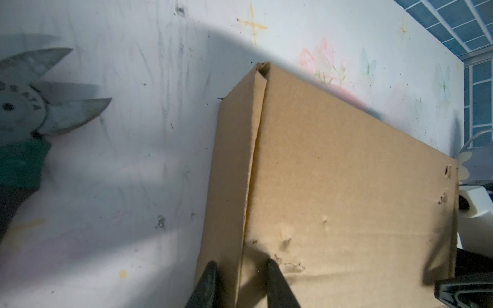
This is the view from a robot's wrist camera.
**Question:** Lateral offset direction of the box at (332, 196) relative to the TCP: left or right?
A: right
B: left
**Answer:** A

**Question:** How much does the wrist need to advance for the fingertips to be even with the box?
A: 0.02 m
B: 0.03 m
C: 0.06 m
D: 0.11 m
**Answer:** B

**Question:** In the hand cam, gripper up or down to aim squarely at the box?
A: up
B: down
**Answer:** A

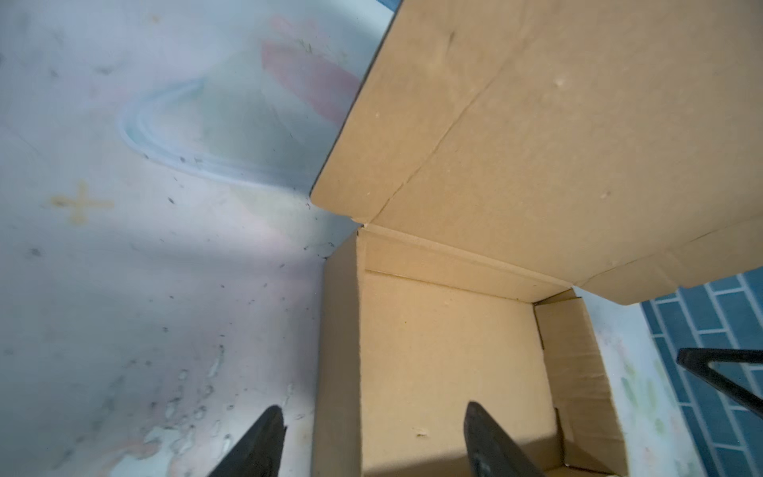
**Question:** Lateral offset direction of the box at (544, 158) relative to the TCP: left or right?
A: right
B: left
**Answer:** A

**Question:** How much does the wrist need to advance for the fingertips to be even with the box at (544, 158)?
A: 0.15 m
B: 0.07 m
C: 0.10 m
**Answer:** B

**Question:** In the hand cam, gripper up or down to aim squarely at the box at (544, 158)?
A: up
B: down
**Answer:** A

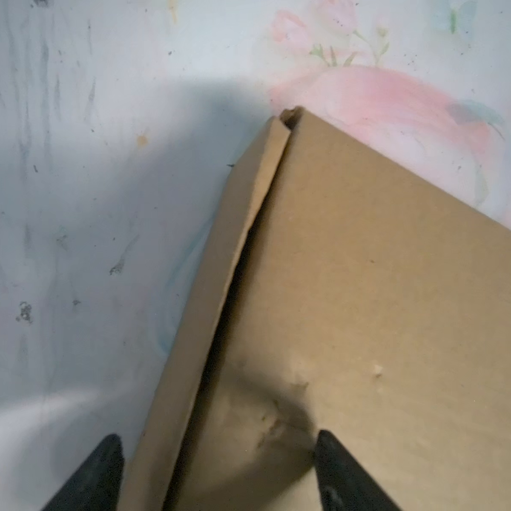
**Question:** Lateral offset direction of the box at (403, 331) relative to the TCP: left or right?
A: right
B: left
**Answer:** A

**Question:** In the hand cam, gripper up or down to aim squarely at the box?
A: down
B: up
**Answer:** B

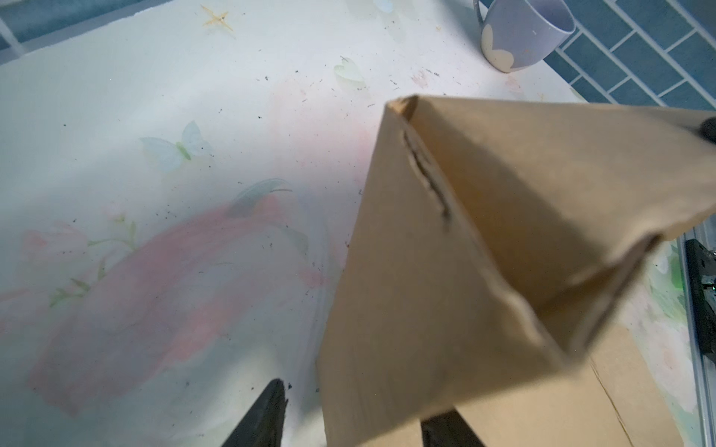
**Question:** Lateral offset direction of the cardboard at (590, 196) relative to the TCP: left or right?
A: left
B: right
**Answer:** B

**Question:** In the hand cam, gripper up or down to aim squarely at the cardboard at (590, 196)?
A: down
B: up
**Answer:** B

